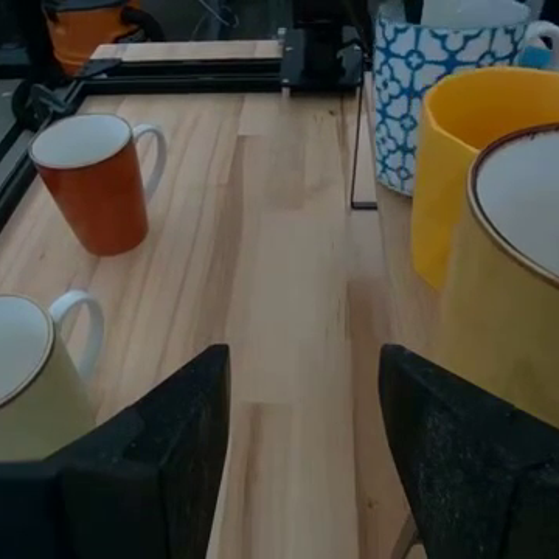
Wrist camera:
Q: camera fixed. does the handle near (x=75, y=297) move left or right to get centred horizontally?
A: right
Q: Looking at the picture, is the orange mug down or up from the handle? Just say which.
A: up
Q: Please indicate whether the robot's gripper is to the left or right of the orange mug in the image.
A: right
